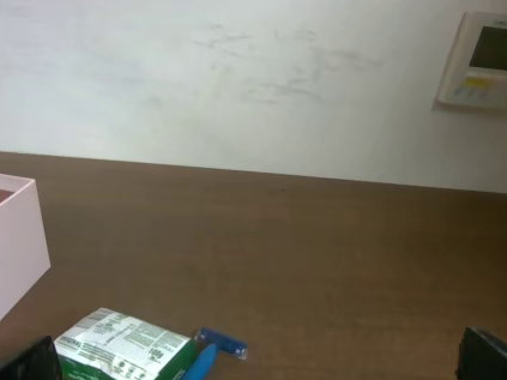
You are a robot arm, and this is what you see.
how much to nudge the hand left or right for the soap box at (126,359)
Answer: Just about 76 mm to the left.
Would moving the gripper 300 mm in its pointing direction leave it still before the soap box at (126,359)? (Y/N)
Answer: N
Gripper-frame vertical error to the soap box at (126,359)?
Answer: Just 116 mm down.
